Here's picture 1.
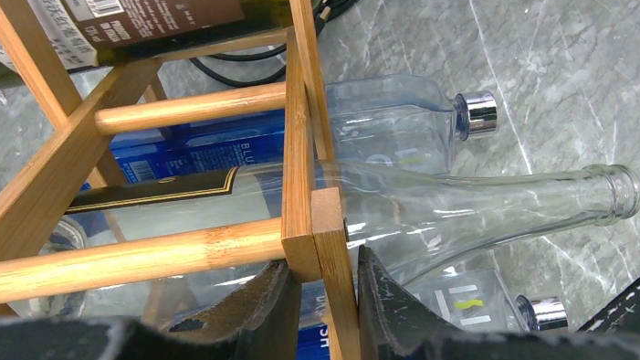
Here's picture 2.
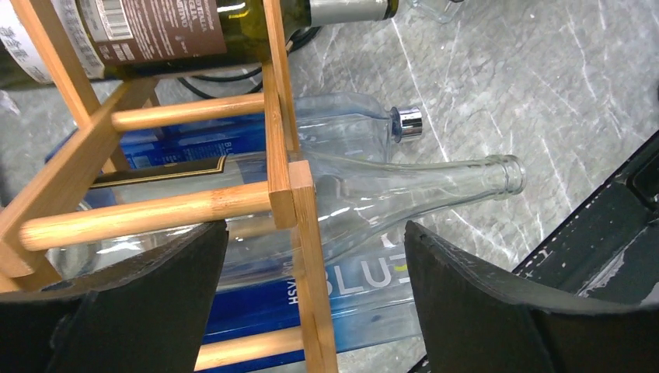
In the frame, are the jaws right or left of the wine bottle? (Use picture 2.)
right

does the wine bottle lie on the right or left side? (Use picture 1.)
right

